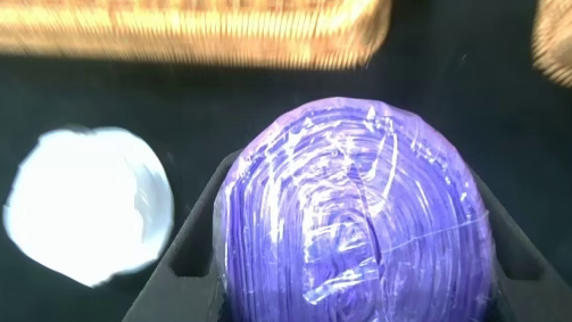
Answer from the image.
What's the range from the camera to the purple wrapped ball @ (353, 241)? About 7.9 centimeters.
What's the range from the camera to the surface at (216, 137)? About 25.9 centimeters.
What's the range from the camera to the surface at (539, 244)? About 19.8 centimeters.
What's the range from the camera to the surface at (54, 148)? About 25.7 centimeters.
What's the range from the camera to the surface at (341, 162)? About 8.7 centimeters.
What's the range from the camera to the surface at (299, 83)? About 24.1 centimeters.
